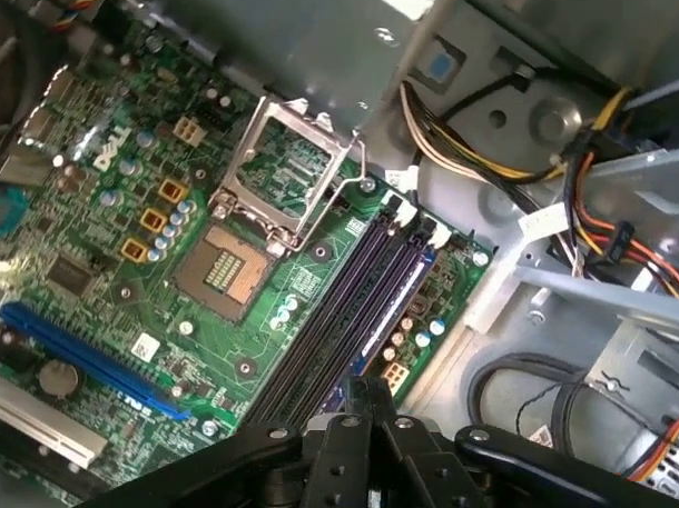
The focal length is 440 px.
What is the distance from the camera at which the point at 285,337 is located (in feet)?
0.780

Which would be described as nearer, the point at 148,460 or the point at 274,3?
the point at 274,3

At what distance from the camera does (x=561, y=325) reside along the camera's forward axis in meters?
0.255

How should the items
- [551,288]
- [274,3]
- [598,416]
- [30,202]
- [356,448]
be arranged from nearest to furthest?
[356,448], [274,3], [551,288], [30,202], [598,416]

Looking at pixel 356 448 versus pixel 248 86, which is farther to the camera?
pixel 248 86

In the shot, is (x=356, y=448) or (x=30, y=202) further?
(x=30, y=202)

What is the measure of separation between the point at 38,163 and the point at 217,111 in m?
0.096

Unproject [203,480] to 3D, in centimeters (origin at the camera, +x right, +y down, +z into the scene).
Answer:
(-2.7, 4.5, 8.6)

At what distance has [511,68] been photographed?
9.51 inches

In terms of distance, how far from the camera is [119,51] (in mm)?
222

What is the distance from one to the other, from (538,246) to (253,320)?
162 mm

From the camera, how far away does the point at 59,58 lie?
0.576ft

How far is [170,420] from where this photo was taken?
0.239 m

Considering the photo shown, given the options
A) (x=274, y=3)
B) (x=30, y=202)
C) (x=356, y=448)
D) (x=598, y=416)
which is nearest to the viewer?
(x=356, y=448)

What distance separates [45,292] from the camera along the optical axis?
0.762ft

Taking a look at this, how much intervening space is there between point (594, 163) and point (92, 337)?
264 millimetres

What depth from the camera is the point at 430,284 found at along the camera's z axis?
0.783 ft

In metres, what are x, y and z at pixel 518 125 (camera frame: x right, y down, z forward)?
(0.099, -0.072, 0.244)

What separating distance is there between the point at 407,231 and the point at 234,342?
0.362 feet

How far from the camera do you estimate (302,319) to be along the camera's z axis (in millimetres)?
237

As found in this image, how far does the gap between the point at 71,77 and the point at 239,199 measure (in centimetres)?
10.8

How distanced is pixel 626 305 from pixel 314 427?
4.43 inches

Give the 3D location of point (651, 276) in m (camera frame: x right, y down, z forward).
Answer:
(0.176, 0.013, 0.246)
